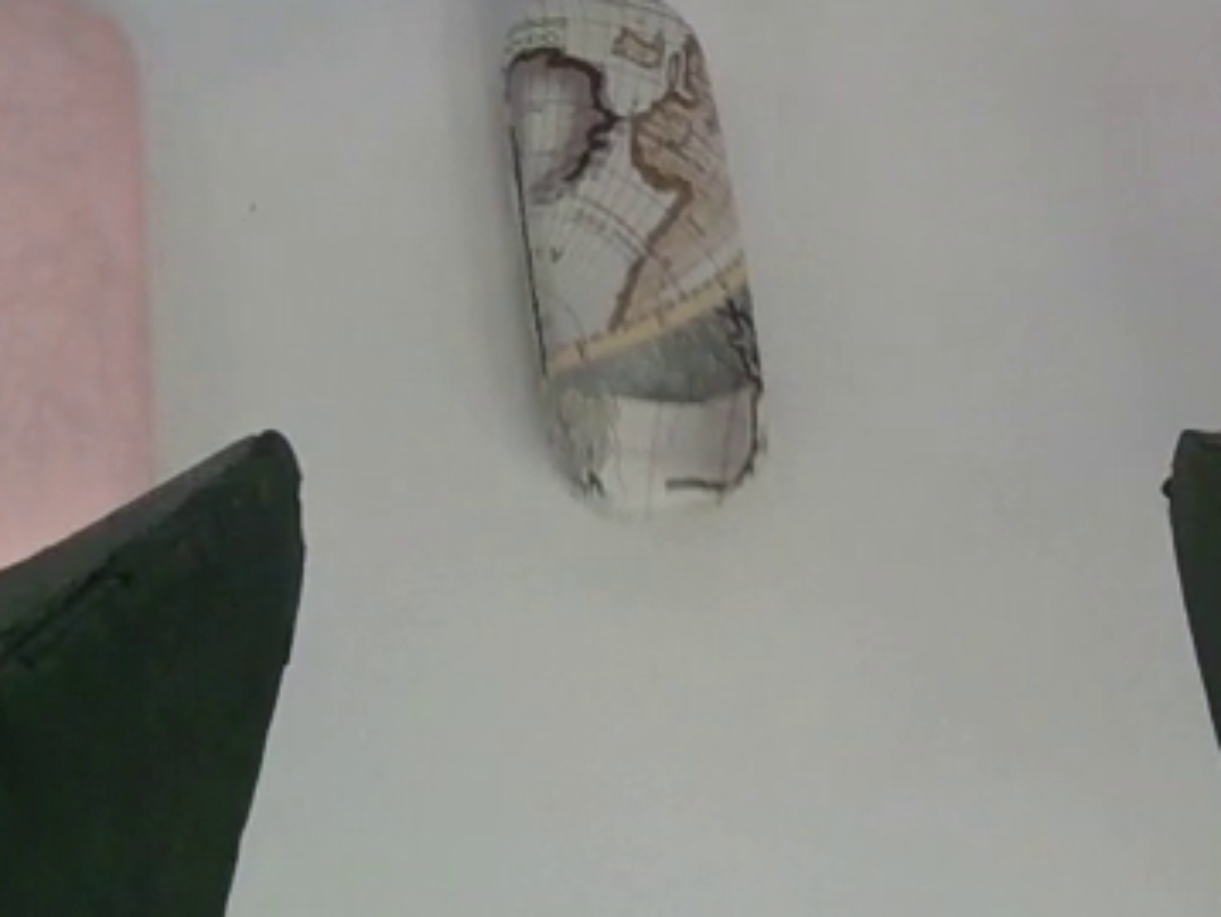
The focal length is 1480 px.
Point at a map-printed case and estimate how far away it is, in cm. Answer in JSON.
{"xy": [642, 305], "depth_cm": 40.4}
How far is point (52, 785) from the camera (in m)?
0.096
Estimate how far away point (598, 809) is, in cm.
39.3
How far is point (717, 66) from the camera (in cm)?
47.7
